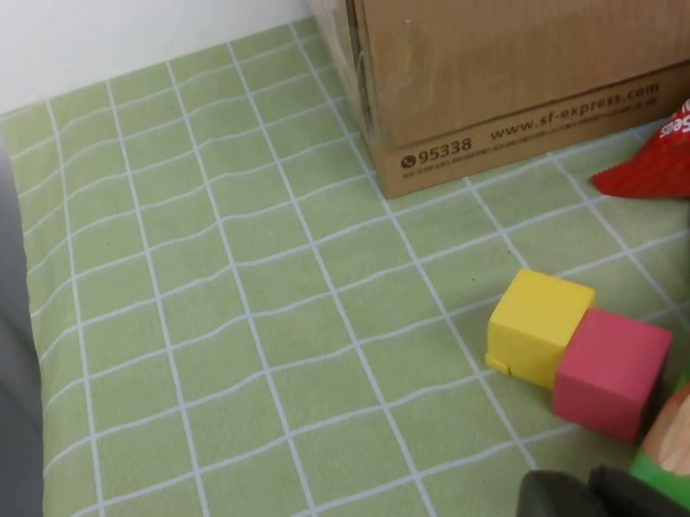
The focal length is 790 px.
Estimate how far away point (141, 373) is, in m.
0.425
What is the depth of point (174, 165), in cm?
52.7
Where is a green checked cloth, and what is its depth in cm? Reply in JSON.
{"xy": [286, 447], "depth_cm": 37.9}
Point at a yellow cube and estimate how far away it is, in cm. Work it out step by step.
Pixel: (538, 313)
Edges: (510, 374), (558, 278)
Size in pixels = √((558 - 510)² + (374 - 278)²) = 107 px
Actual size ≈ 4.9 cm
Distance from the camera = focal length · actual size / size in pixels = 790 · 4.9 / 107 = 36.2 cm
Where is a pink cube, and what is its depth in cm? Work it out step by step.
Pixel: (615, 356)
Edges: (589, 426), (628, 318)
Size in pixels = √((628 - 589)² + (426 - 318)²) = 115 px
Actual size ≈ 5.0 cm
Distance from the camera = focal length · actual size / size in pixels = 790 · 5.0 / 115 = 34.3 cm
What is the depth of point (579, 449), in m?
0.350
